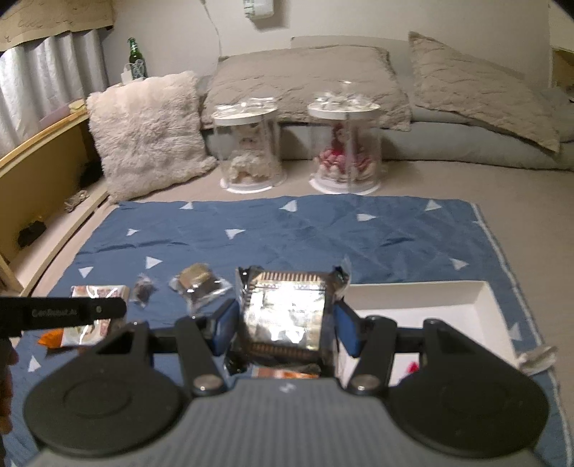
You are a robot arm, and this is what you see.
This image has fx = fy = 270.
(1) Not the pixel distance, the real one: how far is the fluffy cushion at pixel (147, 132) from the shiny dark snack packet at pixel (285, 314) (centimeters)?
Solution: 74.0 cm
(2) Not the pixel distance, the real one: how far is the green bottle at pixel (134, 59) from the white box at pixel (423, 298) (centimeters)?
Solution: 142.0 cm
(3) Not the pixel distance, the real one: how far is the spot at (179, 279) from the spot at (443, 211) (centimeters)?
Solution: 56.2 cm
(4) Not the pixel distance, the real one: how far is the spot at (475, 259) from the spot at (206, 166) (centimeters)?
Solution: 78.4 cm
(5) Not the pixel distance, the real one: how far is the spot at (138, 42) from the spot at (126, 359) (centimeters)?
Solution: 145.2 cm
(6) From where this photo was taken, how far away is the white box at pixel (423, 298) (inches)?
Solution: 13.8 in
